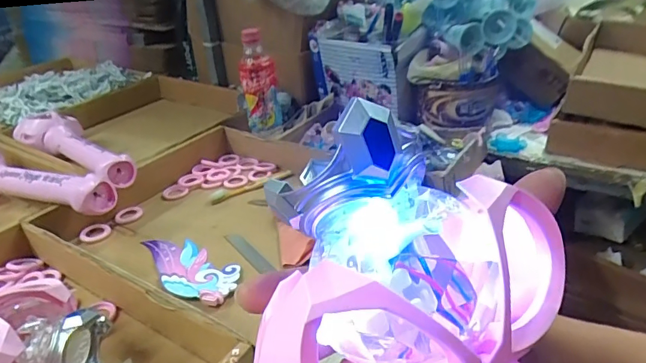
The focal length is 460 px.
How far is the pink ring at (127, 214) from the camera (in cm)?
63.8
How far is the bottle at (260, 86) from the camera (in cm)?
77.0
